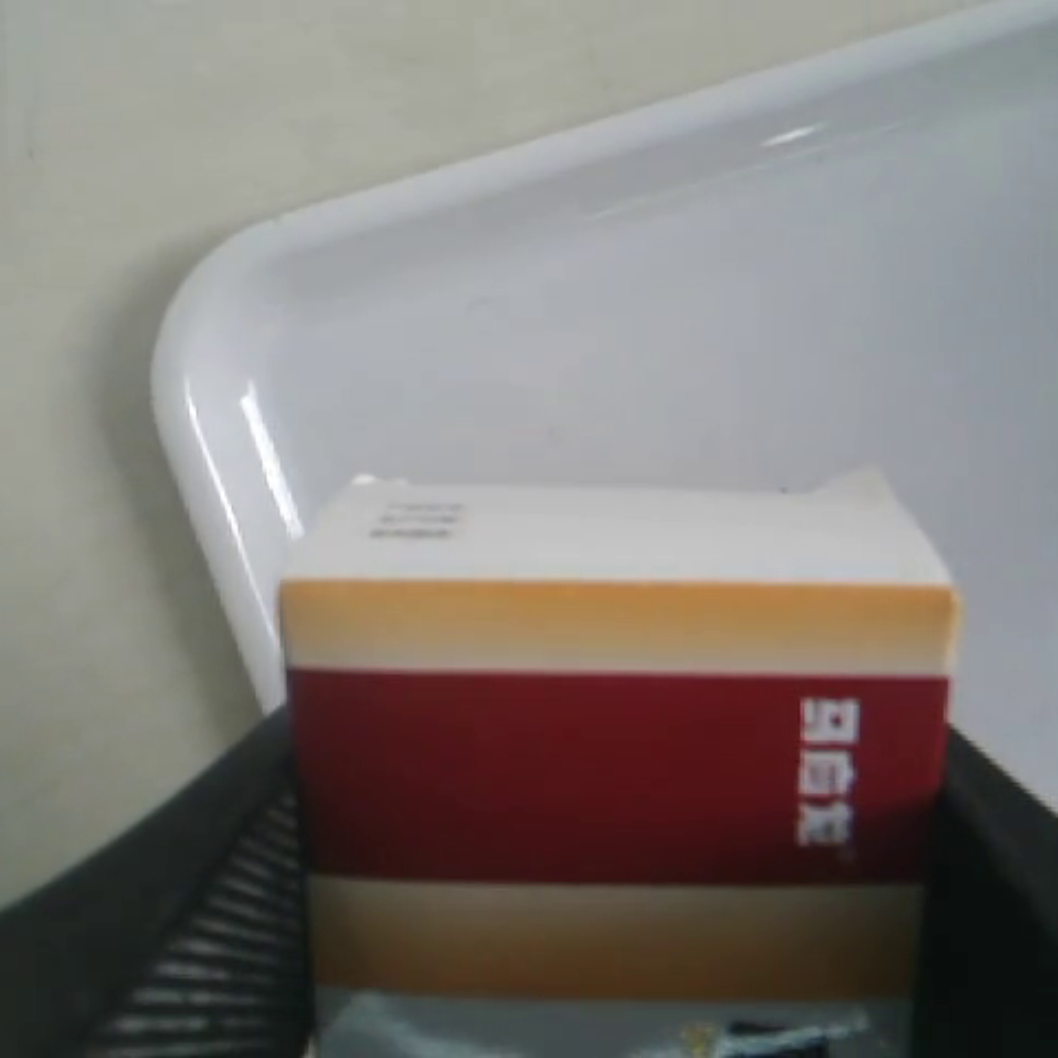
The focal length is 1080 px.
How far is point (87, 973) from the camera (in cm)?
6.5
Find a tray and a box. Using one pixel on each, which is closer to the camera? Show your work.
Tray: at (990, 252), depth: about 22.5 cm
Box: at (622, 732), depth: about 9.1 cm
Depths: 9.1 < 22.5
Answer: box
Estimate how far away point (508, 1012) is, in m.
0.10
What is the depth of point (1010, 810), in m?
0.09
